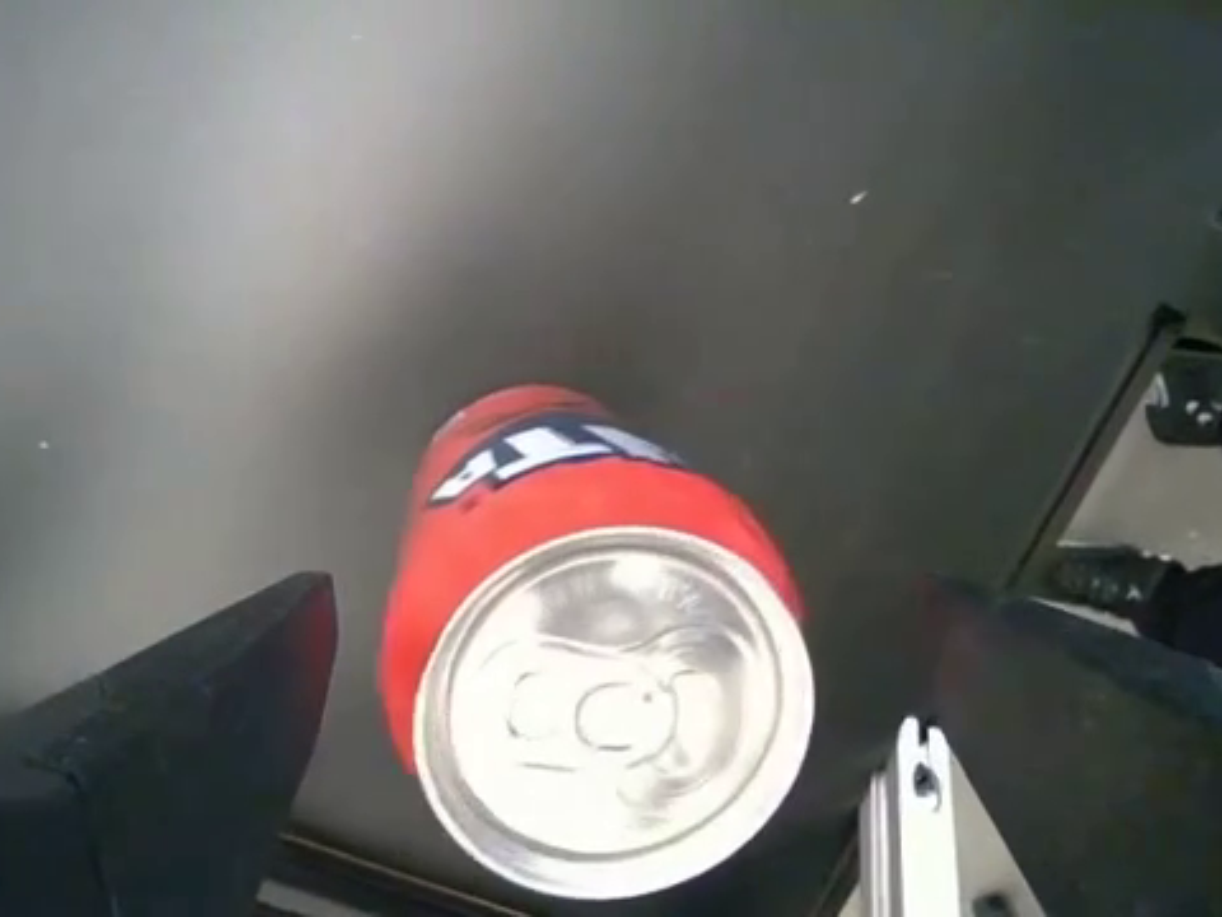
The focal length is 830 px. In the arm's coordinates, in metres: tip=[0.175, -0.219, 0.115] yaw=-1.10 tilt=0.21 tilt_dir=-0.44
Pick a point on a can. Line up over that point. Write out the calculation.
Can: pixel (599, 666)
Going straight down, the gripper lands at: (617, 611)
Offset right in the image ≈ -0.005 m
Offset up in the image ≈ -0.004 m
Image right, in the arm's axes = (cos(yaw), sin(yaw)) = (cos(-1.10), sin(-1.10)) = (0.454, -0.891)
Image up, in the arm's axes = (-sin(yaw), cos(yaw)) = (0.891, 0.454)
Move = offset right × image right + offset up × image up = -0.005 × (0.454, -0.891) + (-0.004) × (0.891, 0.454) = (-0.006, 0.003) m
Target = tip + move = (0.175, -0.219) + (-0.006, 0.003) = (0.169, -0.216) m
Length of the move = √((-0.006)² + 0.003²) = 0.007 m
Already lined up (within 0.02 m)? 0.007 < 0.02, so yes
